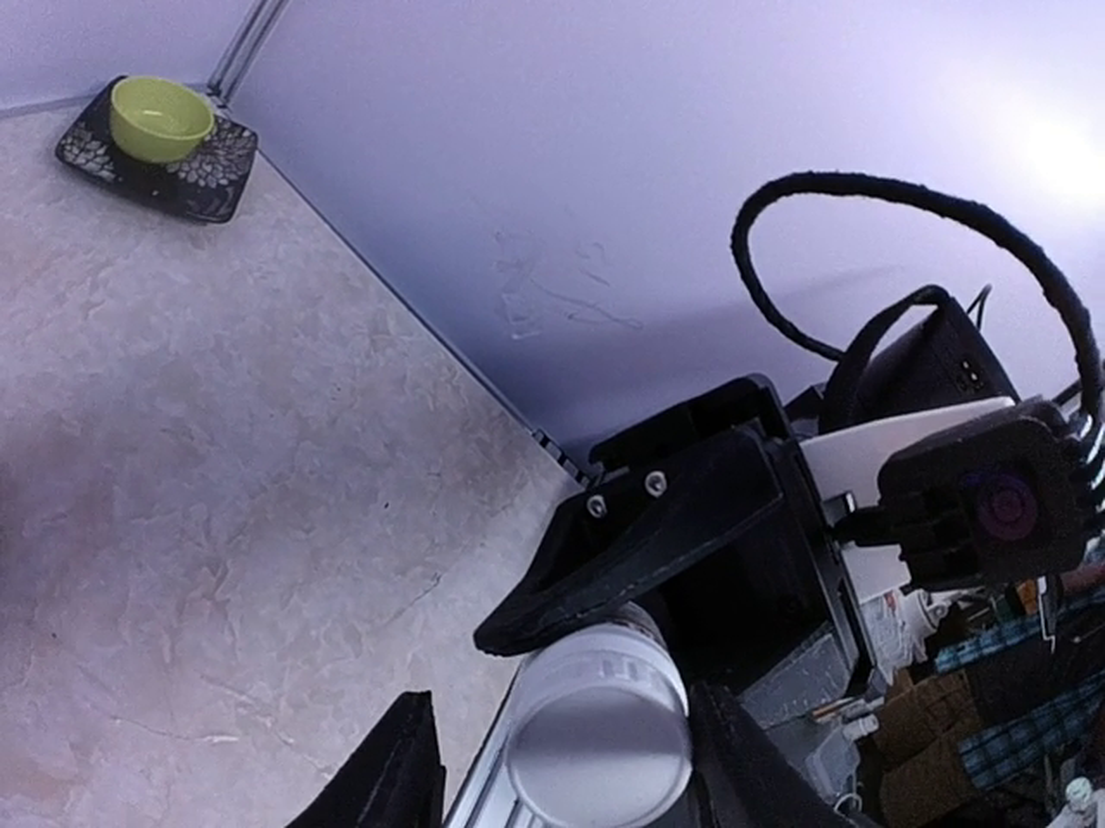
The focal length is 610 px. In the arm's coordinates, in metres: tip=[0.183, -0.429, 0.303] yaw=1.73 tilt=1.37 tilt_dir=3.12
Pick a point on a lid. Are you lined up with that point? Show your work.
Lid: pixel (599, 758)
Spot straight below the gripper: (562, 716)
Offset right in the picture ~ 0.000 m
Offset up in the picture ~ -0.009 m
Picture right, in the arm's axes = (cos(yaw), sin(yaw)) = (cos(1.73), sin(1.73)) = (-0.159, 0.987)
Picture up, in the arm's axes = (-sin(yaw), cos(yaw)) = (-0.987, -0.159)
Move = offset right * picture right + offset up * picture up = 0.000 * (-0.159, 0.987) + (-0.009) * (-0.987, -0.159) = (0.009, 0.001) m
Target = tip + move = (0.183, -0.429) + (0.009, 0.001) = (0.192, -0.428) m
Distance to move = sqrt(0.009**2 + 0.001**2) = 0.009 m
Lined up (within 0.02 m)? 0.009 < 0.02, so yes
